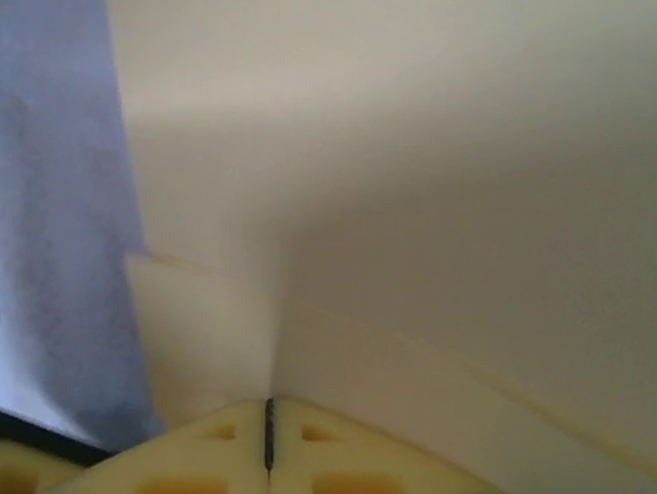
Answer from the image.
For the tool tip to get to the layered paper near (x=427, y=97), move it 1.6 centimetres to the right, 5.3 centimetres up and 0.4 centimetres back.
